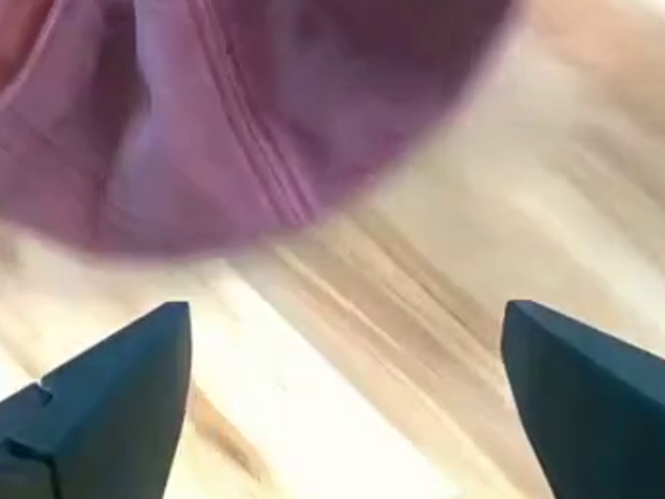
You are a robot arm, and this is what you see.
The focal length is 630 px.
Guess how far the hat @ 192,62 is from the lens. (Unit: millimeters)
around 217 mm
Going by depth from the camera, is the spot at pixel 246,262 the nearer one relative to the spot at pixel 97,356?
no
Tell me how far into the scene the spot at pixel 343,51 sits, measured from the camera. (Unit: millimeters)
around 224 mm
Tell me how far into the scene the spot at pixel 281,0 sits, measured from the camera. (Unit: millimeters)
around 223 mm
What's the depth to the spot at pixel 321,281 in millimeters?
around 235 mm
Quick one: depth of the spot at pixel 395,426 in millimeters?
around 236 mm
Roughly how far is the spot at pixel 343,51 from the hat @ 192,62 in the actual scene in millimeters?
around 54 mm
